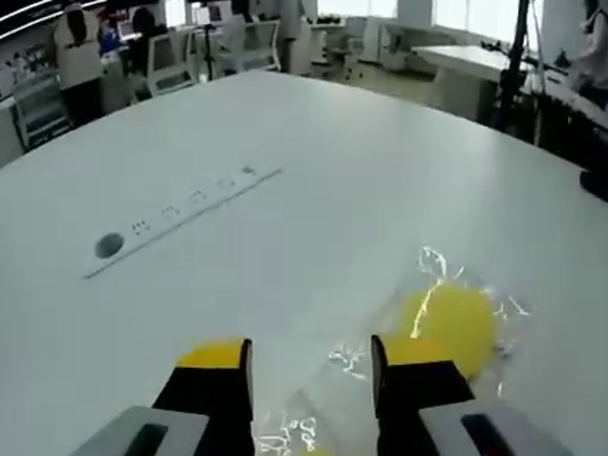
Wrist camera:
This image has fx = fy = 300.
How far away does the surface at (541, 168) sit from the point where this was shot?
42.4 cm
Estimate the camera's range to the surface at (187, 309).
24.1 cm
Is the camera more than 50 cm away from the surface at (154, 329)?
nope
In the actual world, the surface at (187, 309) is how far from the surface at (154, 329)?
3.5 cm
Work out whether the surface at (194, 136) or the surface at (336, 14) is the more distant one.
the surface at (336, 14)
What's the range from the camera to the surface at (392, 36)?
396.7 cm
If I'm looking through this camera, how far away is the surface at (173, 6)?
444.5 cm
